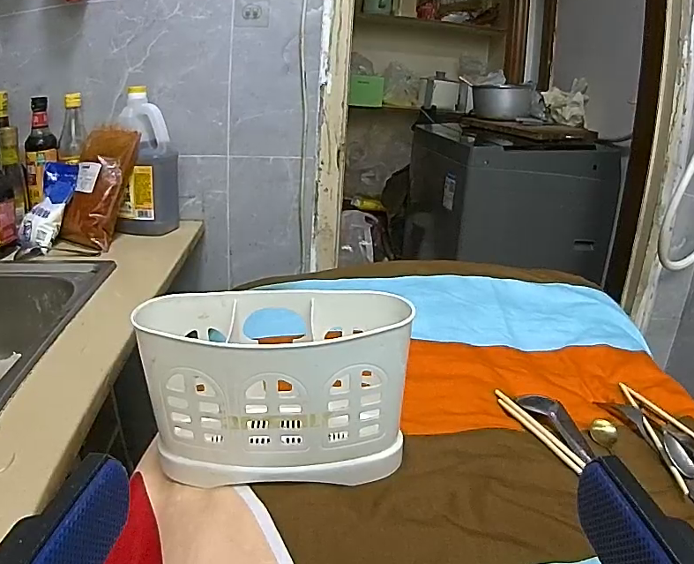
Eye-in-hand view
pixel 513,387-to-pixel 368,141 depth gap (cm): 172
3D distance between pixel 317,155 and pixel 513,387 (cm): 59
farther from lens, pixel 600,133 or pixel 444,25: pixel 444,25
